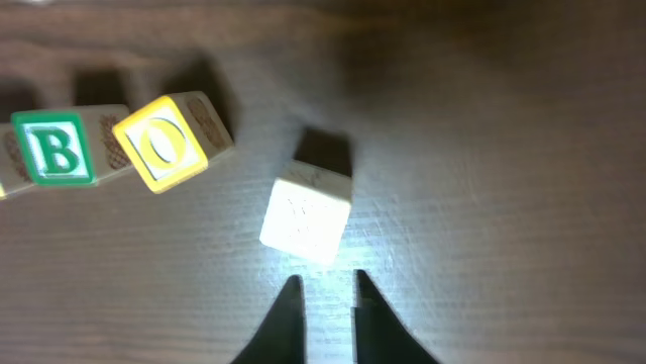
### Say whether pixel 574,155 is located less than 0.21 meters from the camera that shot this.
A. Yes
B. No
A. Yes

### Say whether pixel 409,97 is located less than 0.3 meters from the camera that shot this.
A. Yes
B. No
A. Yes

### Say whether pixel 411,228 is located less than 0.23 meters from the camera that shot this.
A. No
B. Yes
B. Yes

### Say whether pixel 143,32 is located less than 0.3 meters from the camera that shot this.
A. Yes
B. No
A. Yes

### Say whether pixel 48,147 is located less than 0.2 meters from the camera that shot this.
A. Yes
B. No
A. Yes

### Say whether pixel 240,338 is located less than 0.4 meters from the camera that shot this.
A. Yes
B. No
A. Yes

